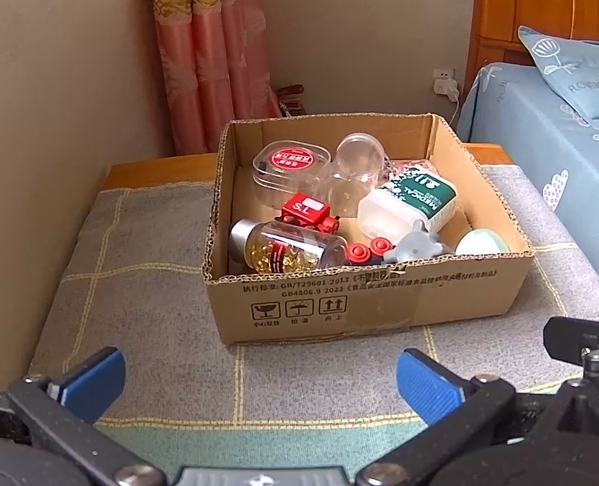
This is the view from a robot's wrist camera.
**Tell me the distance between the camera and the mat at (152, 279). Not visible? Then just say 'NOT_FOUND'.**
About 37.3 centimeters.

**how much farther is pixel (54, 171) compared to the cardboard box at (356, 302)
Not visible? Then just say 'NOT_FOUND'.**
About 8.2 centimeters.

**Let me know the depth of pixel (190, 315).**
About 34.7 centimeters.

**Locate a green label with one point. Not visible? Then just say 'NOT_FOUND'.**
(427, 193)

